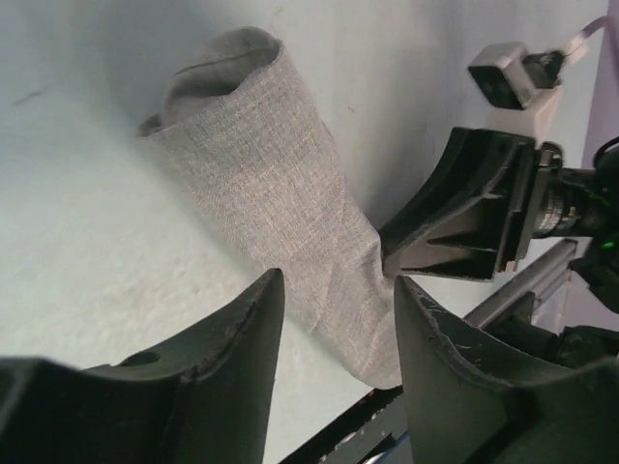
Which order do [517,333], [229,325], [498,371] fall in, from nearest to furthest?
[498,371] → [229,325] → [517,333]

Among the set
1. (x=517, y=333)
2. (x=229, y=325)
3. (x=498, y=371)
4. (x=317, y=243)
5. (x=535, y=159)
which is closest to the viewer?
(x=498, y=371)

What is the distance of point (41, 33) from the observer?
0.519 ft

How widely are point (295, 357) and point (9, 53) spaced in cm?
22.4

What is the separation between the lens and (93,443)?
0.044 m

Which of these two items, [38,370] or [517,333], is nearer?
[38,370]

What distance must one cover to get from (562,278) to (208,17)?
75.0cm

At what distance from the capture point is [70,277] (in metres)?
0.184

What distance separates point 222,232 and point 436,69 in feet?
0.739

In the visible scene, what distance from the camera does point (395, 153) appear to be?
31.2 cm

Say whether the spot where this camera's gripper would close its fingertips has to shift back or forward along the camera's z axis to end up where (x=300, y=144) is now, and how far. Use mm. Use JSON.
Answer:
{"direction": "forward", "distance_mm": 43}

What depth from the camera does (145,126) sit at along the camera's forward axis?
0.189 metres

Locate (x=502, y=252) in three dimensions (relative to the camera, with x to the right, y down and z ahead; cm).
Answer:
(13.5, 1.5, 28.1)

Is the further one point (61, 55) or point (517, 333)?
point (517, 333)

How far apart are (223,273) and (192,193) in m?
0.057

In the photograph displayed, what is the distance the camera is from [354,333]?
0.289 meters

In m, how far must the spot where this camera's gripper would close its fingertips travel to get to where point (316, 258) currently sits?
0.082

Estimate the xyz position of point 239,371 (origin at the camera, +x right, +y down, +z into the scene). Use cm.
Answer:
(-1.4, 2.9, 8.7)

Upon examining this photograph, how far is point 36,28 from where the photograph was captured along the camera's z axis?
15.7 cm

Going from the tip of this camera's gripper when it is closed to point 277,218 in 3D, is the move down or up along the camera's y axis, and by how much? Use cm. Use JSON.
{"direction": "up", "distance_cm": 2.5}

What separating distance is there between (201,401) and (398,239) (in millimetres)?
231

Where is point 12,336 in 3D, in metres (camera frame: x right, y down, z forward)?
(-0.118, 0.042, 0.175)

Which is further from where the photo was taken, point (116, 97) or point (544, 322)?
point (544, 322)

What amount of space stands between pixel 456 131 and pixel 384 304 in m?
0.142

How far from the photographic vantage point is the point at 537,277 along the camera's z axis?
24.16 inches

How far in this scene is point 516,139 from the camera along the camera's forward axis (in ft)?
0.845

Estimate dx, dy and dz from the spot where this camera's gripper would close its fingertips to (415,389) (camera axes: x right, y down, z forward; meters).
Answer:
(0.017, 0.022, -0.044)
